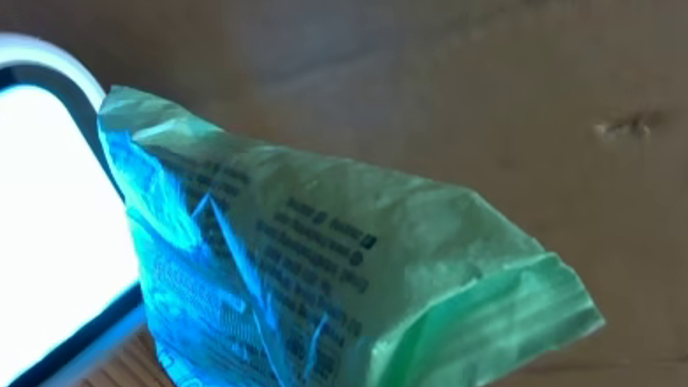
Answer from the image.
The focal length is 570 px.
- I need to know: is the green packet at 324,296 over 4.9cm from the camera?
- Yes
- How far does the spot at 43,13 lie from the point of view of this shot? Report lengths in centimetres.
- 22.0cm
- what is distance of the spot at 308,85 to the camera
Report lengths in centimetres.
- 19.9cm
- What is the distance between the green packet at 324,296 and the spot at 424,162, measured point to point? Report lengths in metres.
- 0.129m
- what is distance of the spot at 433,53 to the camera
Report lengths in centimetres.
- 18.0cm
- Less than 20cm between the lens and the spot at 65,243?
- Yes
